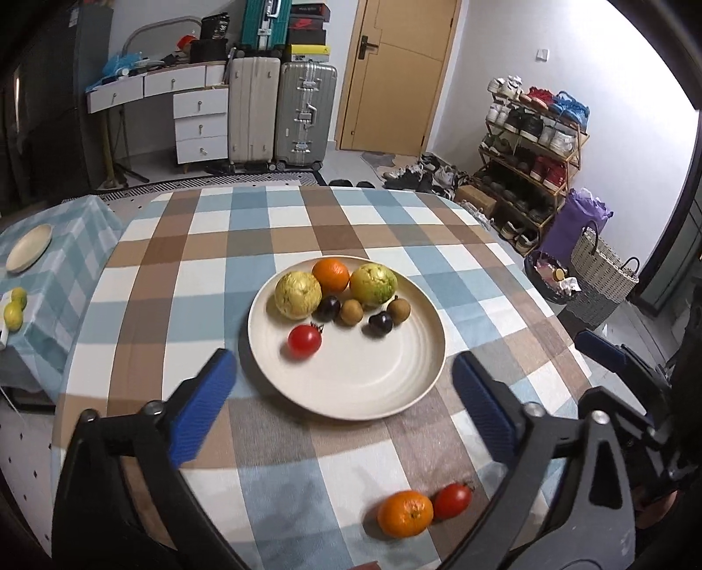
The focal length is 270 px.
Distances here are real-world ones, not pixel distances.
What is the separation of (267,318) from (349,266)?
0.442 ft

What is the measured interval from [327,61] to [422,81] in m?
1.352

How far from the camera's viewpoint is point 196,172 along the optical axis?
177.7 cm

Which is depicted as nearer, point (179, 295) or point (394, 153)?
point (179, 295)

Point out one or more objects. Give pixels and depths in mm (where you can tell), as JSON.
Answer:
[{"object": "shoe rack", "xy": [531, 149], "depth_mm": 1442}, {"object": "small plate", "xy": [29, 248]}, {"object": "red tomato", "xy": [305, 341], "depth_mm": 264}, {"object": "cream plate", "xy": [351, 395], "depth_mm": 256}, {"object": "loose tomato", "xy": [453, 501]}]

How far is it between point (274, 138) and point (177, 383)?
1986 mm

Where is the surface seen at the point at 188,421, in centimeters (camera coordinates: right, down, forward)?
(-5.1, 4.7, 6.8)

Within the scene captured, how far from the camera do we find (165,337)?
0.263 m

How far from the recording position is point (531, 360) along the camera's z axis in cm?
32.0

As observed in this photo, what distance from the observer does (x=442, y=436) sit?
0.234 metres

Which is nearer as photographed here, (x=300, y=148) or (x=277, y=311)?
(x=277, y=311)

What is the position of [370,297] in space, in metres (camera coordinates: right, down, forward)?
(0.030, 0.027, 0.320)

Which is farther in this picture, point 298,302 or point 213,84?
point 213,84

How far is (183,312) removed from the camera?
0.294 m

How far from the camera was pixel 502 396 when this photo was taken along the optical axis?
0.246ft

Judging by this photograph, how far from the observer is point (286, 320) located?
1.016 ft

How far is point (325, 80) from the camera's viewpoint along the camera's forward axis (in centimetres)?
153.9

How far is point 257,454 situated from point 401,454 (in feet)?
0.447
